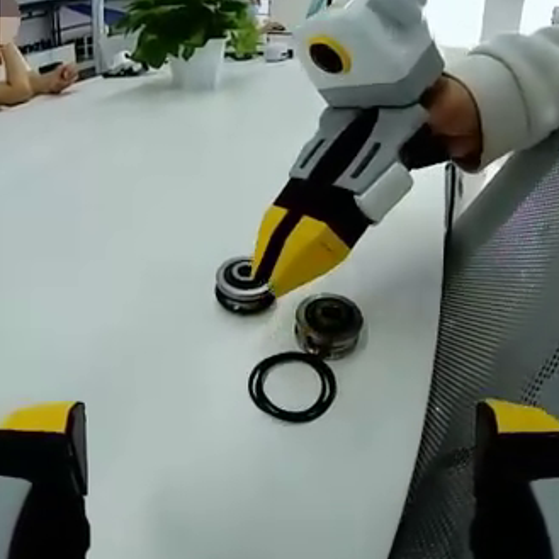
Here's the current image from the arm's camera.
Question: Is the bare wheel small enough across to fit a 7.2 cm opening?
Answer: yes

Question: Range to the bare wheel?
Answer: 21.5 cm

